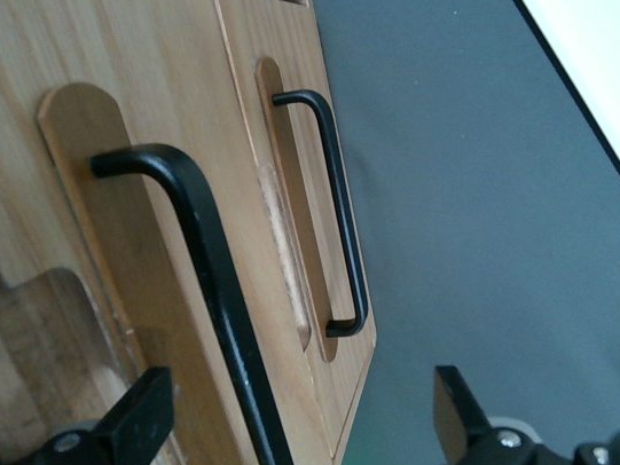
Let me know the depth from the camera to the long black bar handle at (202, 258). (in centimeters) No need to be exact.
13 cm

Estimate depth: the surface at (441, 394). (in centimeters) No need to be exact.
13 cm

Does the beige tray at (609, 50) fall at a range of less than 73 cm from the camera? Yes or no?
Yes

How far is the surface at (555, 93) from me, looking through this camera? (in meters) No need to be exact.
0.33 m

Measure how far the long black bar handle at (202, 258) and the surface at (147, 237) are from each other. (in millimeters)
32 mm

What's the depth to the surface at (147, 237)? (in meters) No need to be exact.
0.15 m

